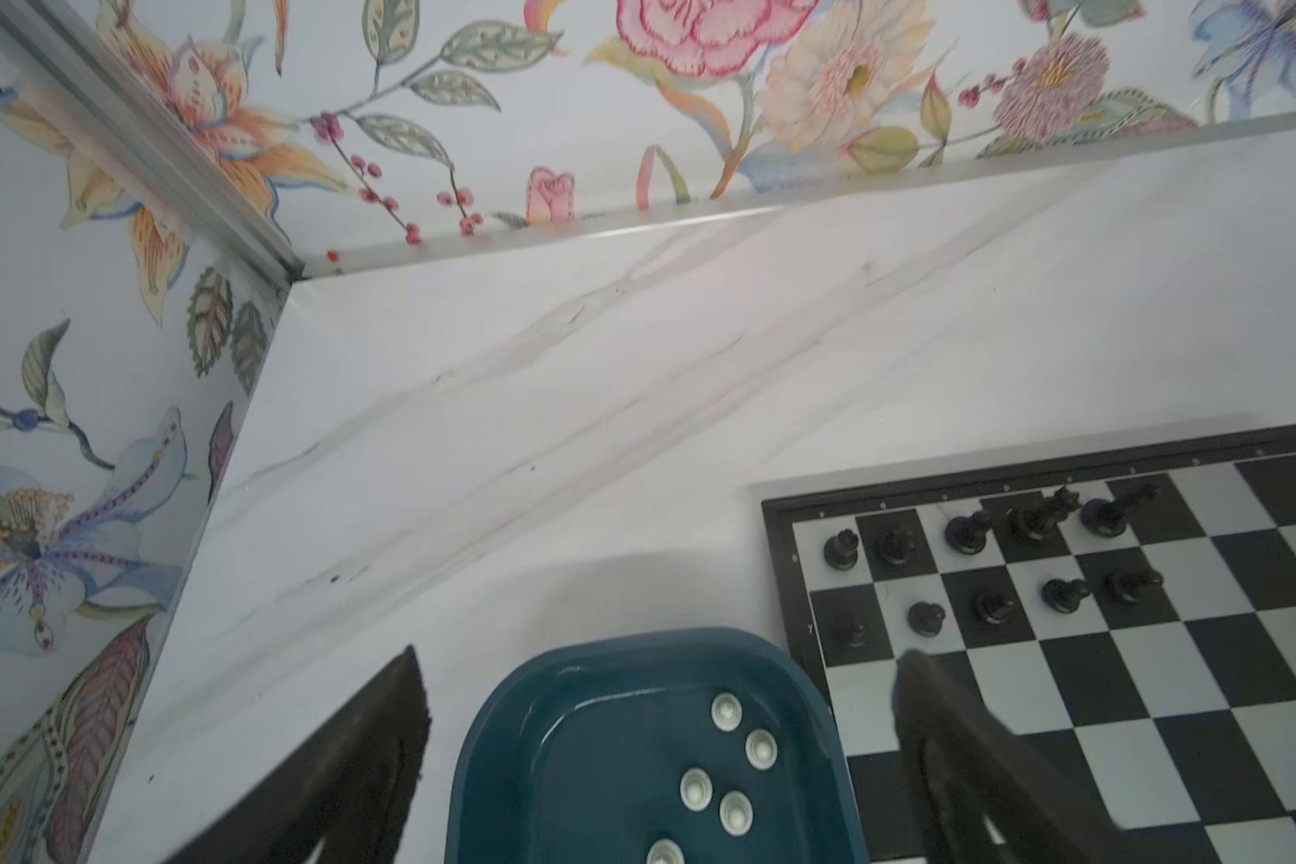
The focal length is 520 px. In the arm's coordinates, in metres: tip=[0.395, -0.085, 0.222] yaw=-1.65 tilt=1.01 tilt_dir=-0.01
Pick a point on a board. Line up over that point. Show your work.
Board: pixel (1217, 704)
Where the gripper would land: (701, 713)
Offset right in the image ~ 0.241 m
Offset up in the image ~ 0.000 m
Image right, in the arm's axes = (cos(yaw), sin(yaw)) = (cos(-1.65), sin(-1.65)) = (-0.079, -0.997)
Image up, in the arm's axes = (-sin(yaw), cos(yaw)) = (0.997, -0.079)
Move = offset right * image right + offset up * image up = 0.241 * (-0.079, -0.997) + 0.000 * (0.997, -0.079) = (-0.019, -0.240) m
Goal = tip + move = (0.395, -0.085) + (-0.019, -0.240) = (0.376, -0.325) m
Distance to move = sqrt((-0.019)**2 + (-0.240)**2) = 0.241 m
Lined up already (within 0.02 m)? 0.241 >= 0.02, so no
